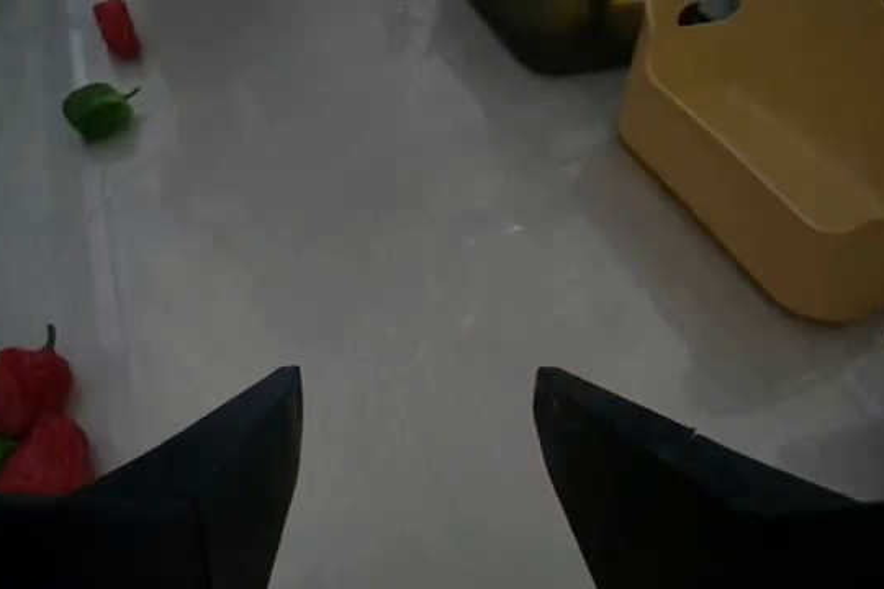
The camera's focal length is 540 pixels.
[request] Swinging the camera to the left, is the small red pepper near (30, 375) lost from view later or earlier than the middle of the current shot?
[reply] later
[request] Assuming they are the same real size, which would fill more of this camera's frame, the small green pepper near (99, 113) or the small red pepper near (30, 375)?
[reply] the small red pepper
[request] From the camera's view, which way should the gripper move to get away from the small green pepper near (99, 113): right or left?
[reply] right
